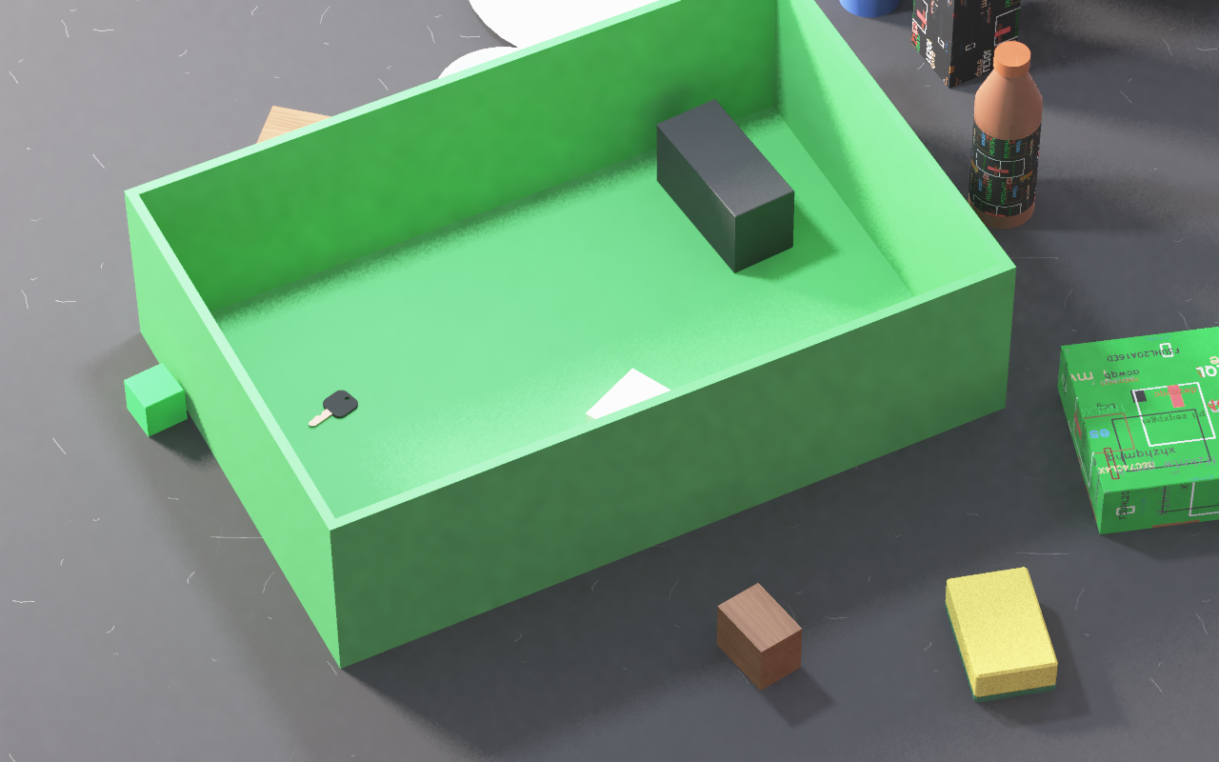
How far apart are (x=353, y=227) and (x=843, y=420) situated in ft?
1.53

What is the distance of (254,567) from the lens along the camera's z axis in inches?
157.36

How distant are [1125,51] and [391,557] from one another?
2.988ft

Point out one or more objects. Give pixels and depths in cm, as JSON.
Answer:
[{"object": "box", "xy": [725, 186], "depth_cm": 417.1}, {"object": "key", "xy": [335, 407], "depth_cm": 410.1}]

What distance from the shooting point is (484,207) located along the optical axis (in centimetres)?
424.6

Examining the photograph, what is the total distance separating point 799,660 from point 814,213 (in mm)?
488

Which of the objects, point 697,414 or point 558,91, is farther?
point 558,91

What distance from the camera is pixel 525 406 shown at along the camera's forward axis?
410.4 centimetres

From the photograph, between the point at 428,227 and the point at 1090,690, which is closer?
the point at 1090,690

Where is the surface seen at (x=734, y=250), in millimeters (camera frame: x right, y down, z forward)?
(105, -109, 4178)

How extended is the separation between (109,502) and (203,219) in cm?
24.6

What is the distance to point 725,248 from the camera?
13.762 ft

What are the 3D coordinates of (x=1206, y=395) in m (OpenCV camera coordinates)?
(0.482, 0.012, 4.040)

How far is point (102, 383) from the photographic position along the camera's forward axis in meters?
4.13

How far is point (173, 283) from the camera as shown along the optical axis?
399.1cm

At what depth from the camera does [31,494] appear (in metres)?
4.05

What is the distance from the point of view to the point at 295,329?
13.656 feet

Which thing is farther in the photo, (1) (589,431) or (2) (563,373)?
(2) (563,373)
